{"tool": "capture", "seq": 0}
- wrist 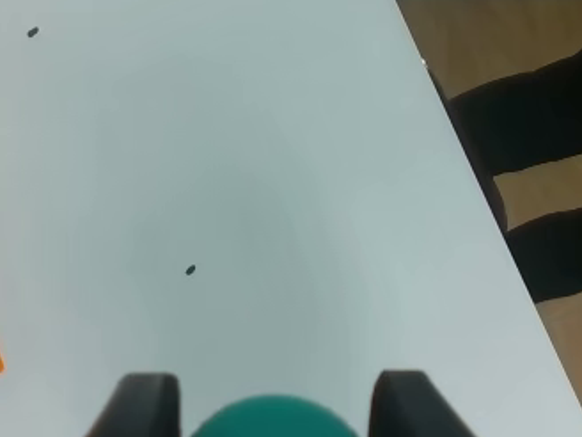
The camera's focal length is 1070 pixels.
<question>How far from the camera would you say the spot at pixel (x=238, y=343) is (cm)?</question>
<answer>49.1 cm or so.</answer>
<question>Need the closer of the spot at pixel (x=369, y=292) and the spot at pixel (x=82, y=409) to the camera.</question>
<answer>Going with the spot at pixel (x=82, y=409).</answer>
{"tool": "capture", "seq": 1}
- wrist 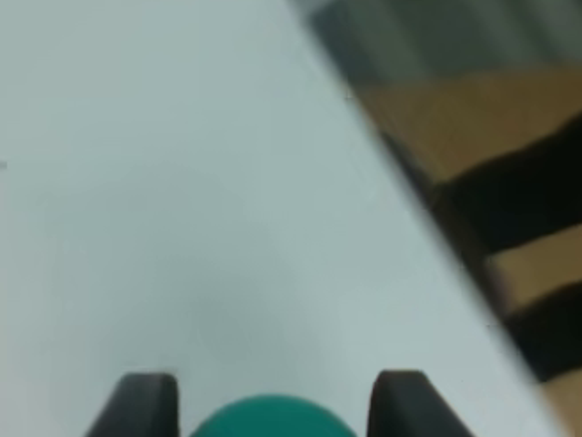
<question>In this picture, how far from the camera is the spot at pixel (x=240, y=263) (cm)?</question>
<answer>Around 59.8 cm.</answer>
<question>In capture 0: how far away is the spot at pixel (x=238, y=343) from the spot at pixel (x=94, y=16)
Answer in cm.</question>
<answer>roughly 16.5 cm</answer>
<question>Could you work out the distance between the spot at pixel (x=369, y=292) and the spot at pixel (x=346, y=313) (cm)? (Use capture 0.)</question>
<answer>My estimate is 2.9 cm.</answer>
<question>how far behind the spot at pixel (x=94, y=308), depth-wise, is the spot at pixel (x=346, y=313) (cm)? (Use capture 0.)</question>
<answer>Looks like 13.0 cm.</answer>
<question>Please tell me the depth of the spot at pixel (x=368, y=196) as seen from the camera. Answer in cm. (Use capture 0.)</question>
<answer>Roughly 62.1 cm.</answer>
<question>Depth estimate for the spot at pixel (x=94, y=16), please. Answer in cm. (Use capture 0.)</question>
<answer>Roughly 49.7 cm from the viewpoint.</answer>
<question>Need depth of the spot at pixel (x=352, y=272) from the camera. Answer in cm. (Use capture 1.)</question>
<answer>Around 67.3 cm.</answer>
